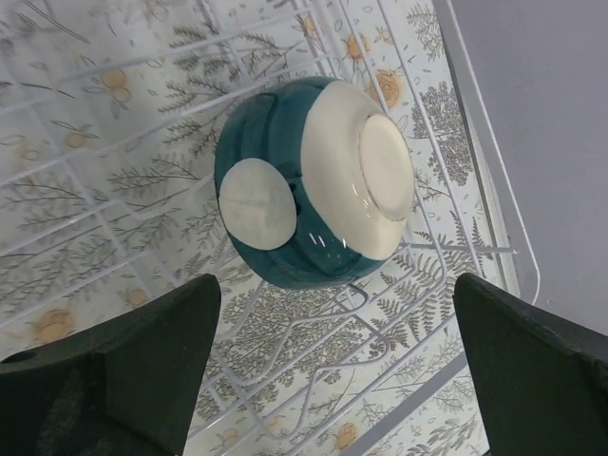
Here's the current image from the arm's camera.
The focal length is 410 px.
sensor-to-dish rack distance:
23.0 cm
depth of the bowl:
17.5 cm
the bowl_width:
9.8 cm
